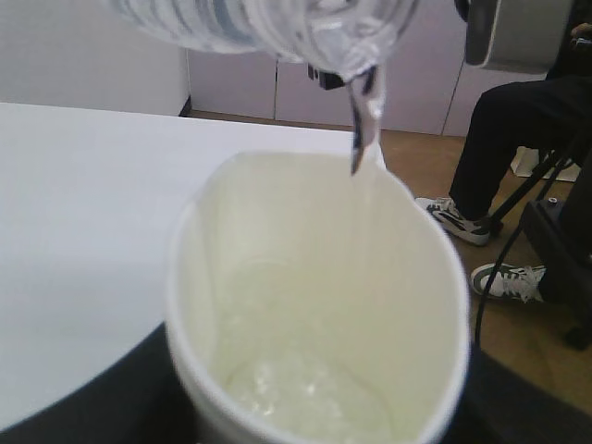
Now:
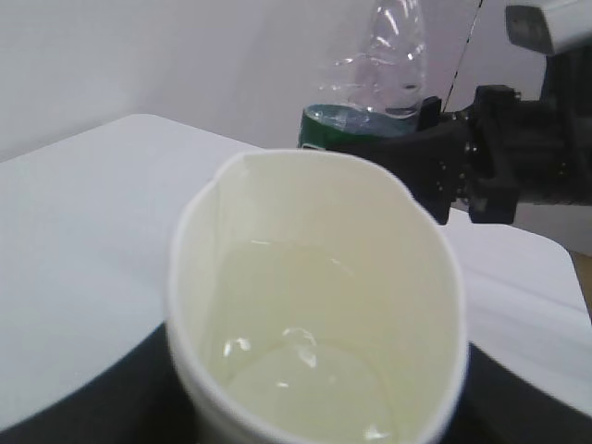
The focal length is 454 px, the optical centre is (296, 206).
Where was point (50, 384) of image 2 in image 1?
out of view
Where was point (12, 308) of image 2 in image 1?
out of view
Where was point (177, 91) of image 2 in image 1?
out of view
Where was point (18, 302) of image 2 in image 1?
out of view
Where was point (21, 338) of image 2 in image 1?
out of view
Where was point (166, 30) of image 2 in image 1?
out of view
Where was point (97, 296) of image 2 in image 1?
out of view
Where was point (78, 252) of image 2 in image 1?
out of view
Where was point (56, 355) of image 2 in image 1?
out of view
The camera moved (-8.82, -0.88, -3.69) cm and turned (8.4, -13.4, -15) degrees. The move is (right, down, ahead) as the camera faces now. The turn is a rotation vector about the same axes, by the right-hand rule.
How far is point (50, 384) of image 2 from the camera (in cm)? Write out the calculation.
Match in image 1: out of view, so can't triangulate
Depth by eye ≈ 25.9 cm
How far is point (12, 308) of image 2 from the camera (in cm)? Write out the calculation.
Match in image 1: out of view, so can't triangulate
Depth by eye ≈ 30.1 cm
